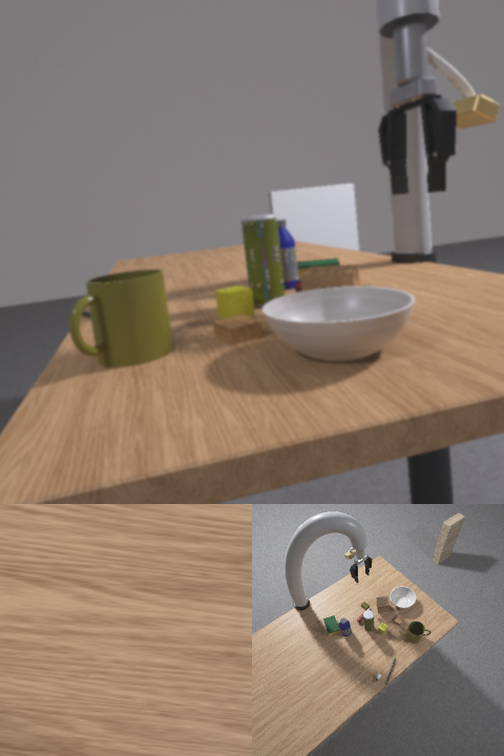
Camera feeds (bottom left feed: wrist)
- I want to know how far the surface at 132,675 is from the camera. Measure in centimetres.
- 24.7 cm
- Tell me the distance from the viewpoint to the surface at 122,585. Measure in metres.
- 0.233 m
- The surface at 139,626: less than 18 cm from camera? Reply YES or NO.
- NO
